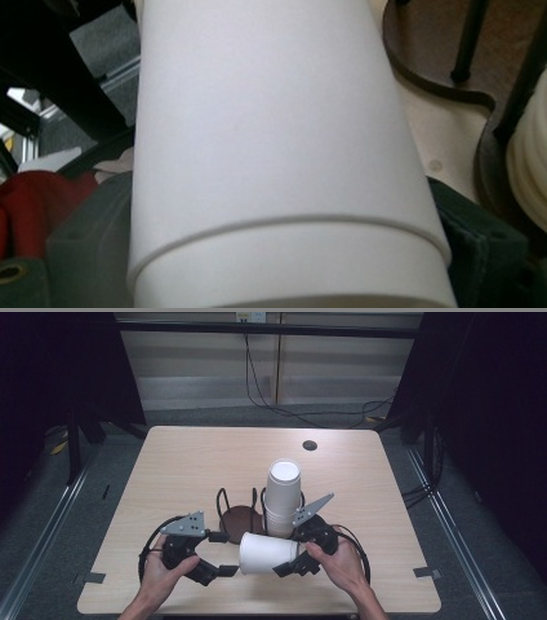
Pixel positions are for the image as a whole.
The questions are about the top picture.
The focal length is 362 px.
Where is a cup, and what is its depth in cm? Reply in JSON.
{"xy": [276, 138], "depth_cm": 5.8}
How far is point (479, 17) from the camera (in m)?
0.144
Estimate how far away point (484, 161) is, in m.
0.162
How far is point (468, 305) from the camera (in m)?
0.068
